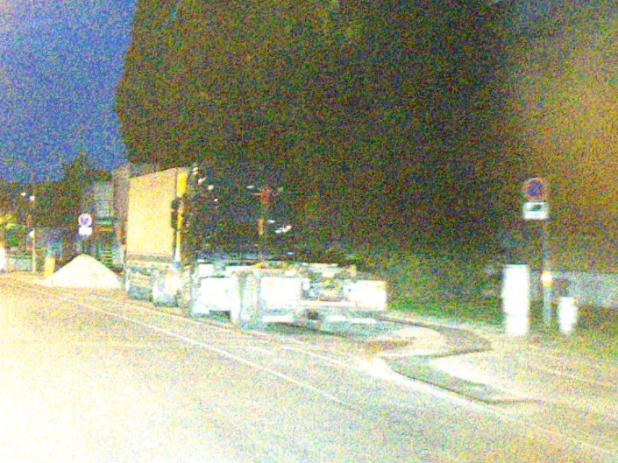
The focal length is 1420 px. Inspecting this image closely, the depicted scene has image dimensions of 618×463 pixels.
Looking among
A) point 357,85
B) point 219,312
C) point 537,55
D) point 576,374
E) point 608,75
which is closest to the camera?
point 576,374

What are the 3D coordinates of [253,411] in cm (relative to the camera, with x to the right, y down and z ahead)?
(-56, 174, 1430)

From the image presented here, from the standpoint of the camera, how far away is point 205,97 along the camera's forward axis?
212ft

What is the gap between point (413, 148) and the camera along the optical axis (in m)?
38.4

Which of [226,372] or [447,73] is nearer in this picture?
[226,372]

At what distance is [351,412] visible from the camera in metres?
14.4

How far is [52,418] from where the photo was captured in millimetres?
13225

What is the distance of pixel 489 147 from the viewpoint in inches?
1498

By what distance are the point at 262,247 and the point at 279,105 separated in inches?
702

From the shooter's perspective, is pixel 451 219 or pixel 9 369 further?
pixel 451 219

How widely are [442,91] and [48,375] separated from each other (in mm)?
23819

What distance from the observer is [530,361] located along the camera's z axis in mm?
20415

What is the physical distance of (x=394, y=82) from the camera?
40159 millimetres

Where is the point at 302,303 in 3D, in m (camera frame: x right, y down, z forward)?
(-0.12, 1.35, 28.12)

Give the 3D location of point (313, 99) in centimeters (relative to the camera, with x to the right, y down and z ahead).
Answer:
(13, -441, 5000)

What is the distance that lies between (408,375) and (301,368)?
184 cm

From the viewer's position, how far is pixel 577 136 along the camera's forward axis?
3603 cm

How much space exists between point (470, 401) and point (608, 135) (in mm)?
19506

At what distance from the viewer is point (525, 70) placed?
38952mm

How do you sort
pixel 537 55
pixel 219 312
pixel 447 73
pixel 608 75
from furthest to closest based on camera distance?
pixel 447 73, pixel 537 55, pixel 608 75, pixel 219 312

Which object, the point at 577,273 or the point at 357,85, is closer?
the point at 577,273

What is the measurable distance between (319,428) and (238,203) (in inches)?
843

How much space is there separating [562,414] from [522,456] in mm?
3209
